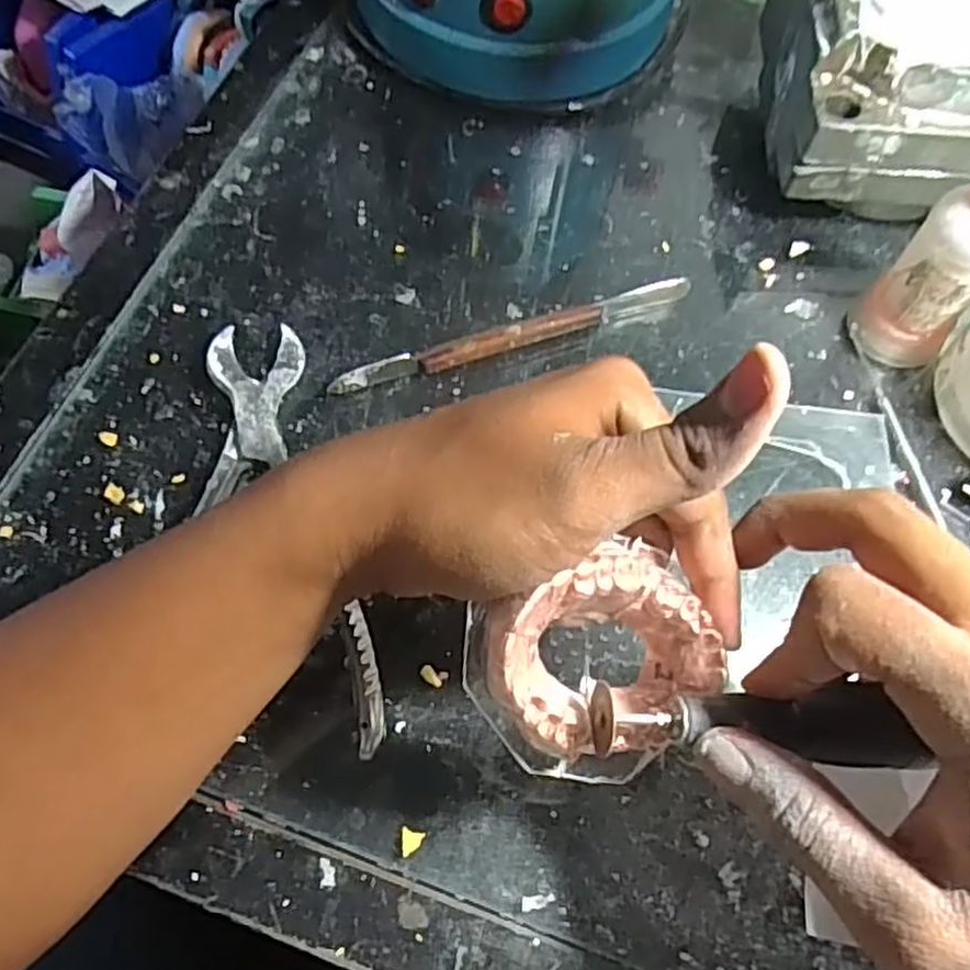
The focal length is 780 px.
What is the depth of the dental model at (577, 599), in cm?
24.5
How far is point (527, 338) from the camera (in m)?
0.352
